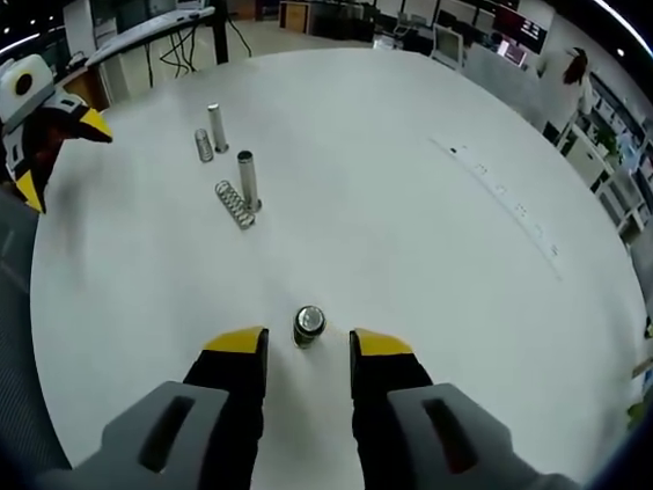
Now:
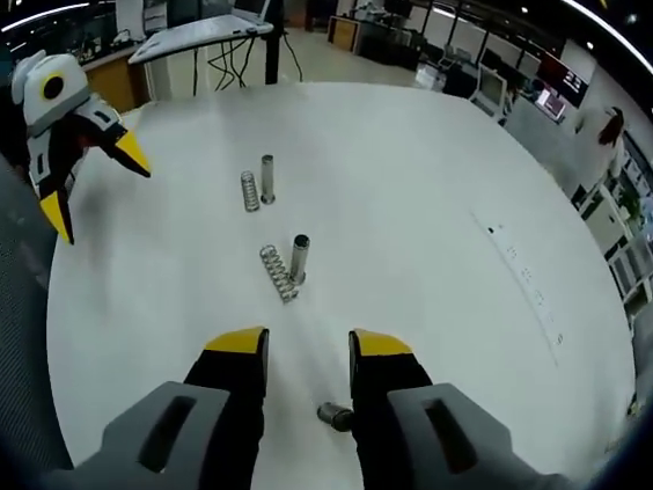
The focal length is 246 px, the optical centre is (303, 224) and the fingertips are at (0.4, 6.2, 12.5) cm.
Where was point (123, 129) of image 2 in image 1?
[86, 108]
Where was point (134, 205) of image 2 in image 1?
[104, 186]
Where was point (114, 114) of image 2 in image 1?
[77, 99]
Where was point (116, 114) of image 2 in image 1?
[79, 98]
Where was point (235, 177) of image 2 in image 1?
[191, 140]
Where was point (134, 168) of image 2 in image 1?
[98, 137]
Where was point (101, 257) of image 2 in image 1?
[76, 240]
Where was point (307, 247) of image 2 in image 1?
[251, 161]
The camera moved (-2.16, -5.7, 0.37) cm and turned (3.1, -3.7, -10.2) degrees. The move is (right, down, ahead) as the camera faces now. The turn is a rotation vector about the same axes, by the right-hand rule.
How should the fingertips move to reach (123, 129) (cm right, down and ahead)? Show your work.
Match in image 1: (86, 108)
Lens distortion: too large to triangulate
Depth ≈ 17.0 cm
Right of the camera ≈ -16.8 cm
Down from the camera ≈ -8.9 cm
From the fingertips = (right, down, depth) - fingertips = (-16.8, -8.9, 17.0) - (0.4, 6.2, 12.5) = (-17.2, -15.1, 4.5) cm
Between the fingers? no
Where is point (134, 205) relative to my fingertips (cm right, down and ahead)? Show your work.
Match in image 1: (104, 186)
Lens distortion: too large to triangulate
Depth ≈ 24.7 cm
Right of the camera ≈ -20.6 cm
Down from the camera ≈ -2.4 cm
From the fingertips = (right, down, depth) - fingertips = (-20.6, -2.4, 24.7) - (0.4, 6.2, 12.5) = (-21.0, -8.6, 12.2) cm
Between the fingers? no
